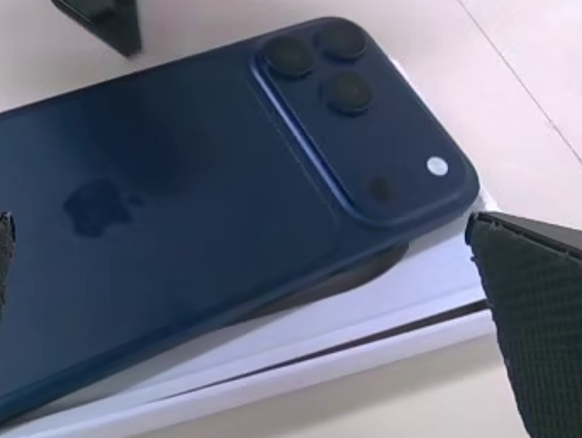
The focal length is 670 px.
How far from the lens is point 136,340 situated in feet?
0.47

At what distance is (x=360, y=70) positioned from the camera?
20.2cm

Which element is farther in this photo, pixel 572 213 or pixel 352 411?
pixel 572 213

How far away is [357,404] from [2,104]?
0.434 feet

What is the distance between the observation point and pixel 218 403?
0.16 metres

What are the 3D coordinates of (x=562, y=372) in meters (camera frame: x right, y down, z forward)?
(0.031, 0.018, 0.084)

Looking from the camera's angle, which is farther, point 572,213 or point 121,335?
point 572,213

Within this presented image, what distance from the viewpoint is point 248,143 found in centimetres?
18.2

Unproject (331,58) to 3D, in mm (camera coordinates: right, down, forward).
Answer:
(12, -48, 201)

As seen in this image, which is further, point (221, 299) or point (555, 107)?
point (555, 107)

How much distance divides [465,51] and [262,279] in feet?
0.46

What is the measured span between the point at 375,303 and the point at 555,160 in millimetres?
93

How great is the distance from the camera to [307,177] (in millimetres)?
180

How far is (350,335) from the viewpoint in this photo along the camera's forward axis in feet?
0.56

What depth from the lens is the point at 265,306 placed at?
0.528 feet

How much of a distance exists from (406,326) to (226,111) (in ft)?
0.24

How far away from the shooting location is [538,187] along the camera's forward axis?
22.3cm

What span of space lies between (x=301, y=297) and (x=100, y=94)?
0.250 ft

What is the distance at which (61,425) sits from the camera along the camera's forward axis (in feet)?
0.46

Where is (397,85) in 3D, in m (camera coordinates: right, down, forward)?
(0.031, -0.039, 0.203)

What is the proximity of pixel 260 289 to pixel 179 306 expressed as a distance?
2.0 cm
